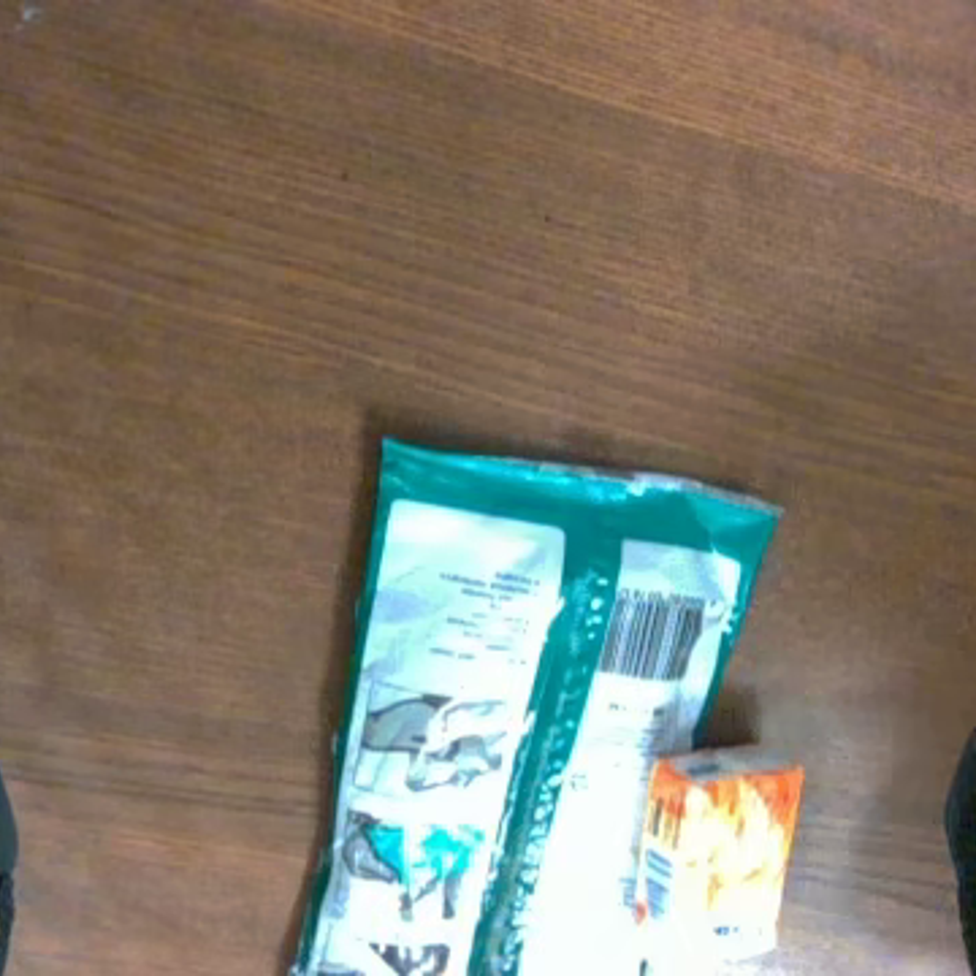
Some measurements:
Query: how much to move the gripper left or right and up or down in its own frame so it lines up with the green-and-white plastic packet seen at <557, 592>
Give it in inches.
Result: Right 1.3 in, down 3.5 in.
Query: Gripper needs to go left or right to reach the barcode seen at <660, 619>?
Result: Right.
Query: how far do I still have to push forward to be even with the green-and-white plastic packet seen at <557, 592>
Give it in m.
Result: Approximately 0.182 m.
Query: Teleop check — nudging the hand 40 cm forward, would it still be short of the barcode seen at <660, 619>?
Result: No.
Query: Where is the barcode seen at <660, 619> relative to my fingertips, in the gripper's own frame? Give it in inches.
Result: Right 2.7 in, down 4.0 in, forward 7.3 in.
